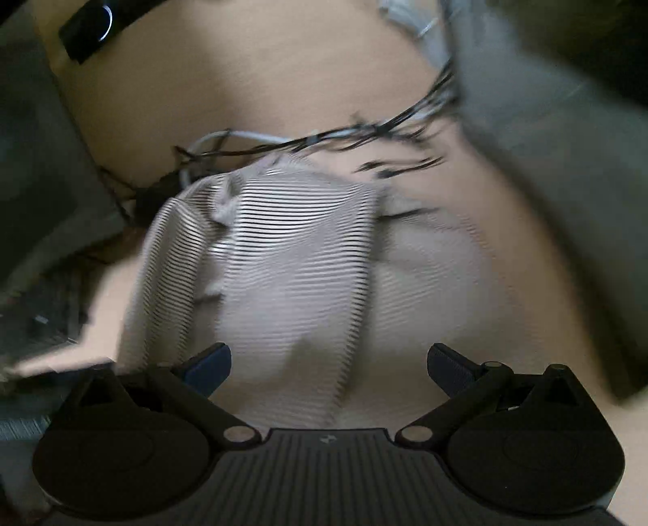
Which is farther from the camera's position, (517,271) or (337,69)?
(337,69)

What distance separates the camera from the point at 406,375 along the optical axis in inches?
6.82

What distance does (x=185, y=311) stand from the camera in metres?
0.23

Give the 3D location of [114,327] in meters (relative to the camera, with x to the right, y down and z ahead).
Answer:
(-0.252, 0.059, 0.293)

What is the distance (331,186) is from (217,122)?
218 millimetres

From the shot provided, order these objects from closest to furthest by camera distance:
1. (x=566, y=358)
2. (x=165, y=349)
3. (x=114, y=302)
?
(x=566, y=358) < (x=165, y=349) < (x=114, y=302)

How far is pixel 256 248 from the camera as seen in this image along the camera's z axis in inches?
9.51

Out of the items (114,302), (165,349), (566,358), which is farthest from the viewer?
(114,302)

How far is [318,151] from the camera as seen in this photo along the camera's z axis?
382 mm

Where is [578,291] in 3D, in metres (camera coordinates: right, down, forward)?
(0.186, 0.012, 0.174)

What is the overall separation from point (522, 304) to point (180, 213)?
0.984 ft

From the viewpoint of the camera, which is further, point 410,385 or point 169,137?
point 169,137

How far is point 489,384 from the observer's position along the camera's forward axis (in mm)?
76

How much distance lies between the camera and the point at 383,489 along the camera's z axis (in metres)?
0.04

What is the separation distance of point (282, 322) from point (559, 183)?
0.709 feet

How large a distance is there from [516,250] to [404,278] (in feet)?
0.33

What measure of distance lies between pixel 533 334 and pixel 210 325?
25.0 centimetres

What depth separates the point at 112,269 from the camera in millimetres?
370

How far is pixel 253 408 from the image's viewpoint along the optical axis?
0.17m

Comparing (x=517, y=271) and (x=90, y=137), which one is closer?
(x=517, y=271)

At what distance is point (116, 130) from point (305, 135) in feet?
0.95

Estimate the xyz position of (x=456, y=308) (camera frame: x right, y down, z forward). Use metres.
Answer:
(0.086, 0.022, 0.196)

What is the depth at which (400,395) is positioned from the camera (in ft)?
0.54
